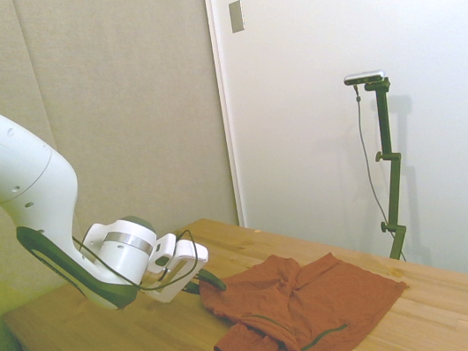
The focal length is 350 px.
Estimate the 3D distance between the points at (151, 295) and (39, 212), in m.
0.422
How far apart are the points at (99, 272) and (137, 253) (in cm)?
8.0
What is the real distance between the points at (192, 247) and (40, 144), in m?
0.387
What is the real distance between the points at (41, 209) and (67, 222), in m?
0.046
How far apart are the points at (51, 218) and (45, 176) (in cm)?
6.7
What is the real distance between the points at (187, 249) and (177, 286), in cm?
12.6
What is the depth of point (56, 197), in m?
0.522
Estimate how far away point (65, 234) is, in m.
0.549
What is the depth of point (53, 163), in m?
0.518
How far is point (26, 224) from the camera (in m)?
0.518
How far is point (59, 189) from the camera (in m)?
0.525
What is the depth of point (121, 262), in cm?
65.2
